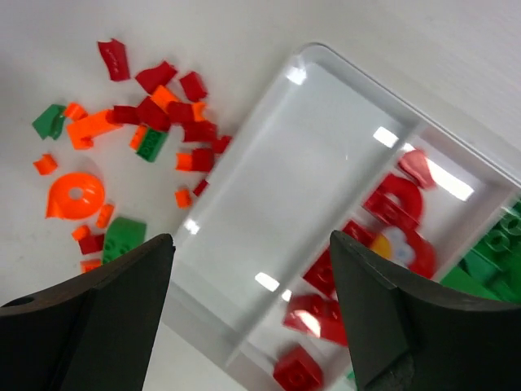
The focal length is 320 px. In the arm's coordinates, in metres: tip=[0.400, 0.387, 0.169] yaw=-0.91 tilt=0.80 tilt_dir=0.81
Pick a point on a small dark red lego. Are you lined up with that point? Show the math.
Small dark red lego: at (192, 83)
Where the gripper would land if lowered vertically: (279, 206)
Gap right in the image: about -0.073 m
Gap up in the image: about 0.108 m
Image right, in the arm's axes = (cos(yaw), sin(yaw)) = (cos(-0.91), sin(-0.91)) = (0.614, -0.790)
Image up, in the arm's axes = (-sin(yaw), cos(yaw)) = (0.790, 0.614)
Move = gap right * image right + gap up * image up = -0.073 * (0.614, -0.790) + 0.108 * (0.790, 0.614) = (0.040, 0.124) m
Goal = tip + move = (0.400, 0.387) + (0.040, 0.124) = (0.440, 0.511) m
Length of the move = sqrt(0.040^2 + 0.124^2) = 0.130 m
Lined up (within 0.02 m)? 0.130 >= 0.02, so no
